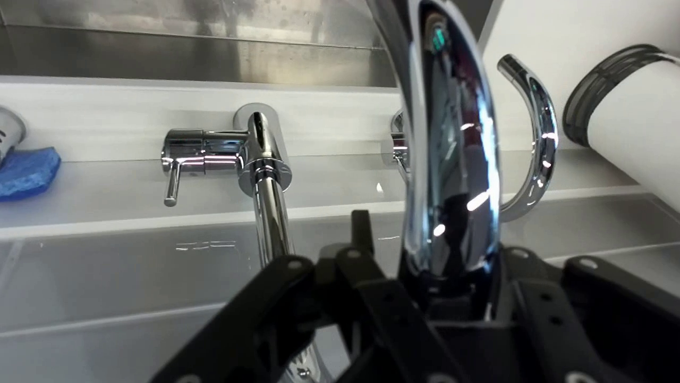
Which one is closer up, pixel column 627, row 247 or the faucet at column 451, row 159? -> Should be the faucet at column 451, row 159.
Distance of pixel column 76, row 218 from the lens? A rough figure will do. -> Estimated at 37 cm.
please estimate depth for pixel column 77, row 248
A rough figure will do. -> Roughly 36 cm from the viewpoint.
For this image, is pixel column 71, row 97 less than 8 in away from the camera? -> No.
